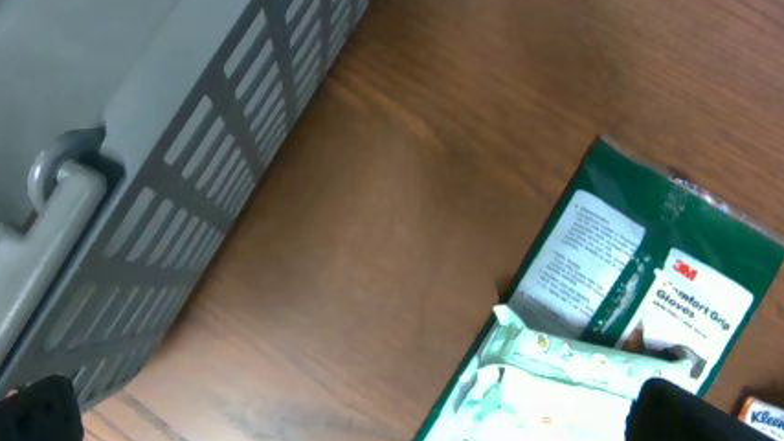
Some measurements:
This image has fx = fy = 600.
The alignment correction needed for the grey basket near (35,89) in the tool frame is 21 centimeters to the left and 4 centimeters down.
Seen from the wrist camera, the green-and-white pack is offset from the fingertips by 19 centimeters to the right.
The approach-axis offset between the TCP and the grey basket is 33 centimeters.
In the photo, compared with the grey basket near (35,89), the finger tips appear lower.
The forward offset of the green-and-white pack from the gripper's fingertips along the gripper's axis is 25 centimeters.
